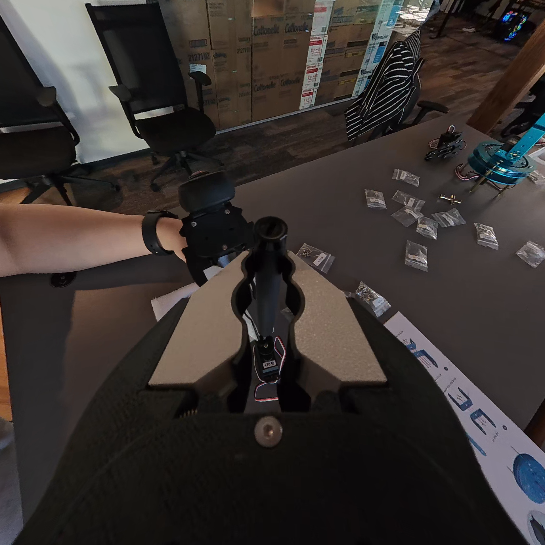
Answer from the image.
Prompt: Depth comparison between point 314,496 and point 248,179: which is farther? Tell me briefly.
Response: My answer is point 248,179.

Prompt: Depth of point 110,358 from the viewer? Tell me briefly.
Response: 29.3 centimetres, roughly.

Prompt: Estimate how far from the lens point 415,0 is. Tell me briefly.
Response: Around 271.0 centimetres.

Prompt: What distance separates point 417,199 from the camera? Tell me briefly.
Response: That's 51.4 centimetres.

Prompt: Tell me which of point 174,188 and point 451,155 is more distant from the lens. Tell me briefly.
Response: Point 174,188 is further.

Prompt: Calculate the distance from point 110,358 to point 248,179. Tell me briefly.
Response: Around 209.0 centimetres, point to point.

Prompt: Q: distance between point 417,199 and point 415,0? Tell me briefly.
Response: About 400.9 centimetres apart.

